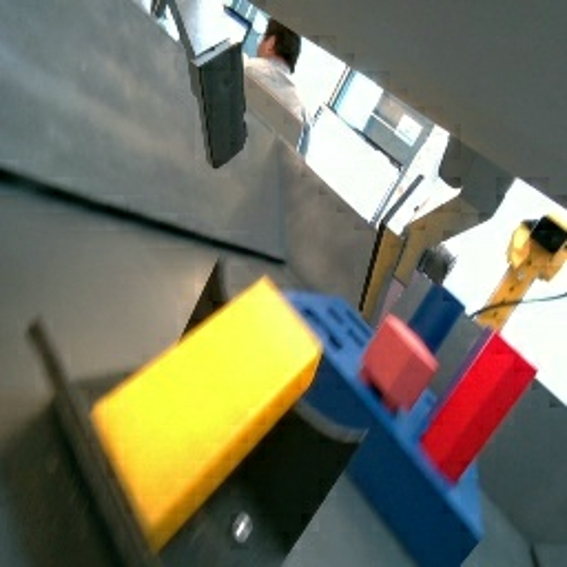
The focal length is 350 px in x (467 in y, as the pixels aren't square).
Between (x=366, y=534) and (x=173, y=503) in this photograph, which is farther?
(x=366, y=534)

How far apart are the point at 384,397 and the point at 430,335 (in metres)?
0.091

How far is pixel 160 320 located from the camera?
0.282 meters

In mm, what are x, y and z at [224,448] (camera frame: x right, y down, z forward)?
(-22, 53, 146)

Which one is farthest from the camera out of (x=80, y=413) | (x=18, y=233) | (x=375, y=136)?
(x=375, y=136)

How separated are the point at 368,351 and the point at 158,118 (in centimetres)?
31.8

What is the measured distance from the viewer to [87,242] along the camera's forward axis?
0.950 ft

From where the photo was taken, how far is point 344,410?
0.305 m

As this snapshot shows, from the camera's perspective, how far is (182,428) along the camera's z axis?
14.6cm

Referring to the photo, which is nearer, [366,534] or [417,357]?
[366,534]

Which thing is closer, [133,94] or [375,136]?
[133,94]

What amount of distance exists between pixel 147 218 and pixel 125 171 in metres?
0.043

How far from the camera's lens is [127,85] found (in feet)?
1.260

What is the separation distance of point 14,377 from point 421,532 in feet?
0.947

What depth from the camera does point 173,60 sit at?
46.2cm

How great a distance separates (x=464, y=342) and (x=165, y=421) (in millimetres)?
526

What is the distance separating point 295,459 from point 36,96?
0.307m

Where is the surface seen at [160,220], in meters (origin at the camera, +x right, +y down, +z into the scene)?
(-0.134, -0.055, 0.398)

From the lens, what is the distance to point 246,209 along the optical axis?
57.1 centimetres

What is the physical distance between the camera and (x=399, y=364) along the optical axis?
1.000 ft

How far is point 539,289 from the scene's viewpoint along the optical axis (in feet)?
7.641

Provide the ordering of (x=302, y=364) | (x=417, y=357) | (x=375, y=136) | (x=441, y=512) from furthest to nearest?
1. (x=375, y=136)
2. (x=417, y=357)
3. (x=441, y=512)
4. (x=302, y=364)

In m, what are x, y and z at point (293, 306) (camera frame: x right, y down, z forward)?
(0.017, 0.018, 0.351)
